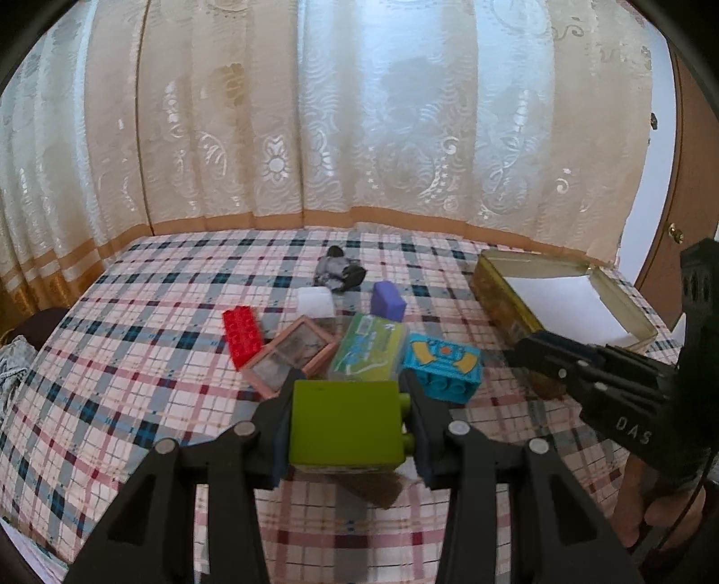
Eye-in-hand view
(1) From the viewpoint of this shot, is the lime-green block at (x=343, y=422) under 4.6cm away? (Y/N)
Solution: N
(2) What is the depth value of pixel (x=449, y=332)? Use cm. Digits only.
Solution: 27.4
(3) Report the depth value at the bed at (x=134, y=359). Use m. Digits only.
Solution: 0.212
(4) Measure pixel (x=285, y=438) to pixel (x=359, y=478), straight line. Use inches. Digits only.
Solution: 3.5
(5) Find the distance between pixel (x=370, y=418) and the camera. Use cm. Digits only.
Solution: 8.7
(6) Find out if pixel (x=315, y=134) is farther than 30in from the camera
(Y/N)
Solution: N
